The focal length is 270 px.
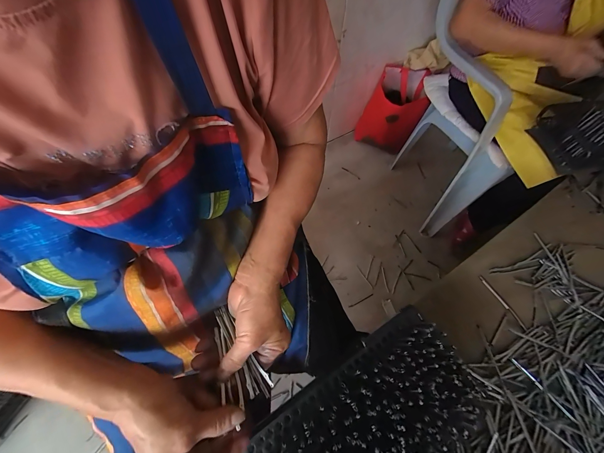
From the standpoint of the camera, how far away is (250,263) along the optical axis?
31.4 cm

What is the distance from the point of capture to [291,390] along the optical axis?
2.758ft

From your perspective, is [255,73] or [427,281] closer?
[255,73]

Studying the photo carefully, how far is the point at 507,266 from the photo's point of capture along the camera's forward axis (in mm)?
494

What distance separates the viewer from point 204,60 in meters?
0.188

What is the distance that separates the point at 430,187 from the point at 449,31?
60.3 centimetres

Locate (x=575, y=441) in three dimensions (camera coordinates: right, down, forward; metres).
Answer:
(0.373, 0.293, 0.369)

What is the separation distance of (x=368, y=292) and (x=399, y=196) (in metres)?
0.446

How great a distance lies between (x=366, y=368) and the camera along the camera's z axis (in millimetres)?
338

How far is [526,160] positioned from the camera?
668mm

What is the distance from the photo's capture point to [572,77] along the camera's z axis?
24.48 inches

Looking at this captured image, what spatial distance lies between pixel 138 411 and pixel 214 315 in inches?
4.45

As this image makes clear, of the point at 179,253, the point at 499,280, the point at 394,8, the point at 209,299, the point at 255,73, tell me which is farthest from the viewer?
the point at 394,8

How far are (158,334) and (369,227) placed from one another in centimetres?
91.2

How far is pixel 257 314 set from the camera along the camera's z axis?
288mm

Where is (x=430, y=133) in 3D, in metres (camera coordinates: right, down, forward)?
(0.587, -0.426, 1.235)

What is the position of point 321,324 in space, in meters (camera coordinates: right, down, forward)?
(0.036, 0.184, 0.510)

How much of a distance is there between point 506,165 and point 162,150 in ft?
2.859

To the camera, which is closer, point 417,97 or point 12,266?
point 12,266

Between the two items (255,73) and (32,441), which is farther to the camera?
(32,441)

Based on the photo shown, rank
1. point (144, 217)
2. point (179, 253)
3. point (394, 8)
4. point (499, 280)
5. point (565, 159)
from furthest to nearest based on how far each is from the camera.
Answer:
point (394, 8)
point (565, 159)
point (499, 280)
point (179, 253)
point (144, 217)

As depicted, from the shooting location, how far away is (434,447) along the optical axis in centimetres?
27.9

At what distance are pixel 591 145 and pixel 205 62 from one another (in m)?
0.735
